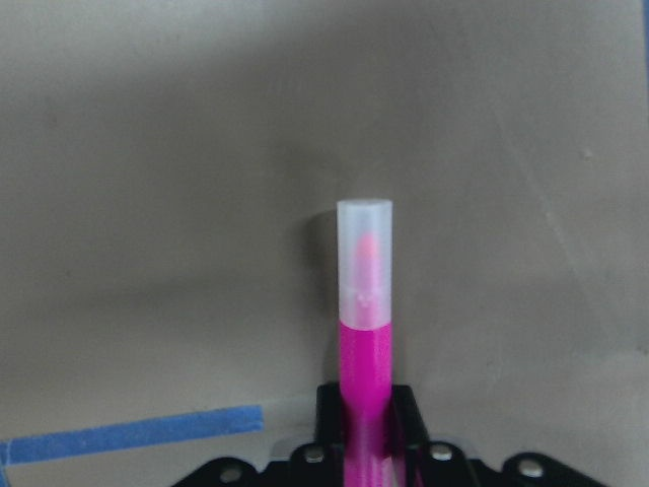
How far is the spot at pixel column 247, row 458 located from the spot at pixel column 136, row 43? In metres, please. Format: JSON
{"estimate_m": 0.142}
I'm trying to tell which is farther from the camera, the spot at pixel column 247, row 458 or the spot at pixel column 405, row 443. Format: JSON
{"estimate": "spot at pixel column 247, row 458"}
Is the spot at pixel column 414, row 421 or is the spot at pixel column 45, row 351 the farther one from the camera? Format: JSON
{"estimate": "spot at pixel column 45, row 351"}
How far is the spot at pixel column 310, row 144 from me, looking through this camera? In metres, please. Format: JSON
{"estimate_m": 0.144}
